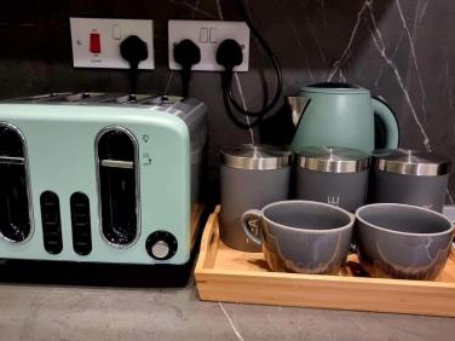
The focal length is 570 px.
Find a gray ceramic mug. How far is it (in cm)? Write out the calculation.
Position in the image: (300, 235)
Endpoints: (242, 226), (350, 242)
Span in pixels = √((350 − 242)² + (242 − 226)²) = 109 px
True span ≈ 13.4 cm
Depth = focal length × true span ÷ span in pixels = 570 × 13.4 ÷ 109 = 70.1 cm
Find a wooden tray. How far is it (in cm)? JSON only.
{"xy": [357, 290], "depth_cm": 68.9}
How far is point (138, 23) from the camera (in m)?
0.944
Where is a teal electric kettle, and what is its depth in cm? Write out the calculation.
Position in the image: (341, 117)
Endpoints: (292, 111), (397, 126)
Span in pixels = √((397 − 292)² + (126 − 111)²) = 106 px
True span ≈ 16.0 cm
Depth = focal length × true span ÷ span in pixels = 570 × 16.0 ÷ 106 = 86.0 cm
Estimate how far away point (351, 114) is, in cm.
85.1
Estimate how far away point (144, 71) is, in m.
0.972
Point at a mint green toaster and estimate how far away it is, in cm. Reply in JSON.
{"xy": [76, 178], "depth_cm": 70.0}
